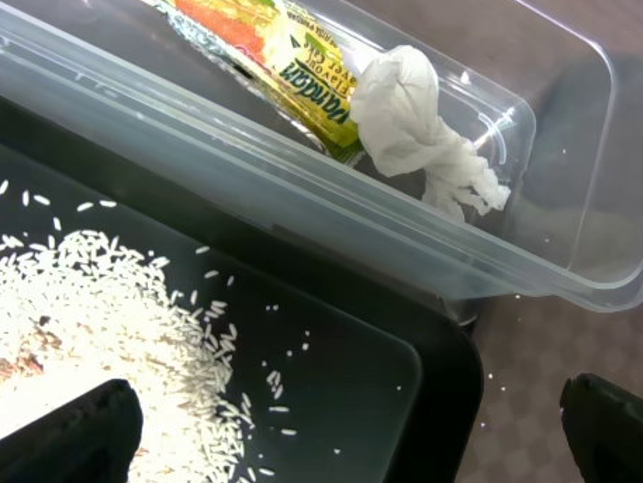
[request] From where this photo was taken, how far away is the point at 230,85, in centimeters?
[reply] 22.7 cm
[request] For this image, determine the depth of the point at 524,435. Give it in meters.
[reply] 0.221 m
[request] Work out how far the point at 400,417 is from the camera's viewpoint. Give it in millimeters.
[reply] 212 mm
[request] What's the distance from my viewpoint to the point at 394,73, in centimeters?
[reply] 19.1 cm
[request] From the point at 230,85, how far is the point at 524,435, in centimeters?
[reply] 22.6 cm
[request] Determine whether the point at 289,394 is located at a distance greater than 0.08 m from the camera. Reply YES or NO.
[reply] YES
